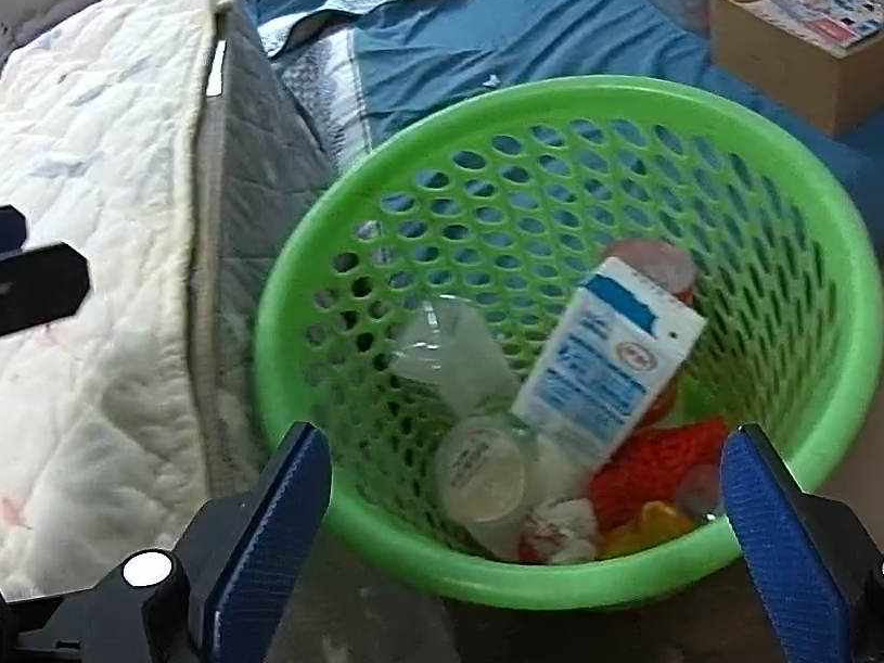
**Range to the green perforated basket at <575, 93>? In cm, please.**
About 35.6 cm from the camera.

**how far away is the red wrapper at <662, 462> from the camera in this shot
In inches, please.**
It's about 14.5 in away.

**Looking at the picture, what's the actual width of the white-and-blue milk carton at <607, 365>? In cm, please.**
Approximately 6.5 cm.

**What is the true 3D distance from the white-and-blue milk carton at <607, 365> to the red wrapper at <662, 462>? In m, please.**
It's about 0.077 m.

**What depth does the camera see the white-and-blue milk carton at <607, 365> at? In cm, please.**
I'd say 34.1 cm.

